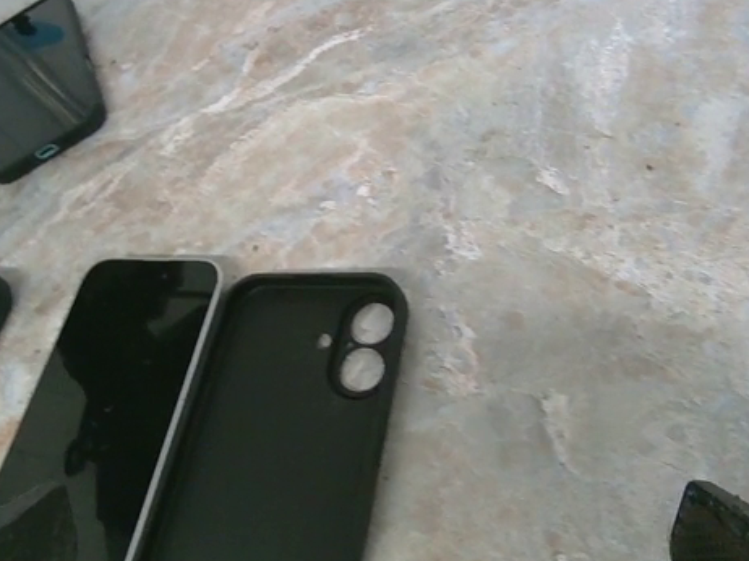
Would the light-edged phone have to move leftward in the picture to reach its centre? -> No
Taking rightward in the camera view as positive, is the sideways position of the light-edged phone minus that of the gripper negative or positive? -> Negative
